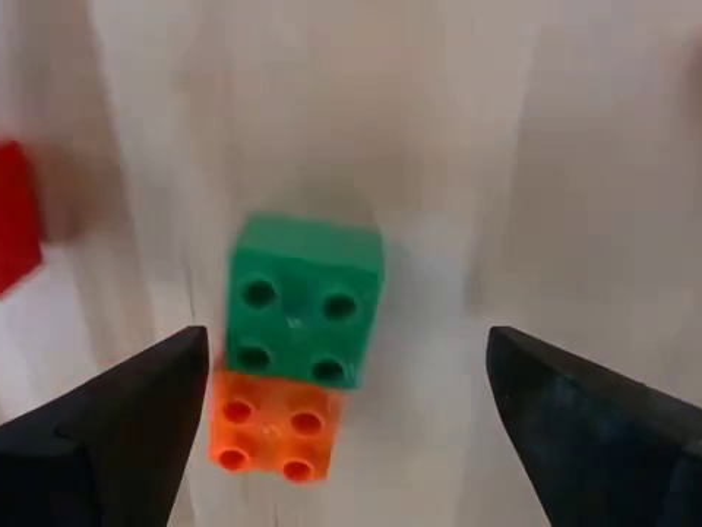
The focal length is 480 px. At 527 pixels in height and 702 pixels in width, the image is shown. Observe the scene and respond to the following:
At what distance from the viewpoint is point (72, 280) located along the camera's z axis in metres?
0.12

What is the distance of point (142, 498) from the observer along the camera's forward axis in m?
0.07

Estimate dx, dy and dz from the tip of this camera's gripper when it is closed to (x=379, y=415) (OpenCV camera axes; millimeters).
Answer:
(8, 24, 29)

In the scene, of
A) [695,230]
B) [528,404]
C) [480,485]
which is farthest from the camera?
[480,485]

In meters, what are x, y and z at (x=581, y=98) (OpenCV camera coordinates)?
(0.047, -0.034, 0.101)

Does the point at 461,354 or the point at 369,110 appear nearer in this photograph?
the point at 369,110

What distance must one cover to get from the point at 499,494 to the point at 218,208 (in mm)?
122

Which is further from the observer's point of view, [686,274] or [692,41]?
[686,274]

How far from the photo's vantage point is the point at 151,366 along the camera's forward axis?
79 mm

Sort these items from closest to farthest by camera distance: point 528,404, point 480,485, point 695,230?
point 528,404
point 695,230
point 480,485

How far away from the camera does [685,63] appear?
3.88 inches

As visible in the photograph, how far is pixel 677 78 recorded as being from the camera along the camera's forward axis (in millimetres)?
100

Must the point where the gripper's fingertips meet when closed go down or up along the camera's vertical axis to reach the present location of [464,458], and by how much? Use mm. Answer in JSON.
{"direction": "down", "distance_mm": 39}

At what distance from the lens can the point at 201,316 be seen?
126 millimetres

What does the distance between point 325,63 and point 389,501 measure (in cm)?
13.2

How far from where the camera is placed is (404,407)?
13.7cm

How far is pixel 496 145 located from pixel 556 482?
0.07m

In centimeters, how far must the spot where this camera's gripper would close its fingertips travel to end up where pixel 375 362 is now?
2.3

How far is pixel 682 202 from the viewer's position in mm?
110

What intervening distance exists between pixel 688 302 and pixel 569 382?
2.41 inches

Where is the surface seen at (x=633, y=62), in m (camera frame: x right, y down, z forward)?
(0.056, -0.040, 0.099)

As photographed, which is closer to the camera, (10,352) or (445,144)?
(445,144)

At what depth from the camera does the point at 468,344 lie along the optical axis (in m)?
0.13

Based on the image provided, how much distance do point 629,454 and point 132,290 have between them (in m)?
0.11

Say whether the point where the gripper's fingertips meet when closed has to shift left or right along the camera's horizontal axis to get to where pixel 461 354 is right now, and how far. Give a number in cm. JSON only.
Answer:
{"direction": "right", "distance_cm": 2.9}

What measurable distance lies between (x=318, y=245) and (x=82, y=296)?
0.07m

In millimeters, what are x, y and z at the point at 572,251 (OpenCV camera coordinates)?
(52, -3, 116)
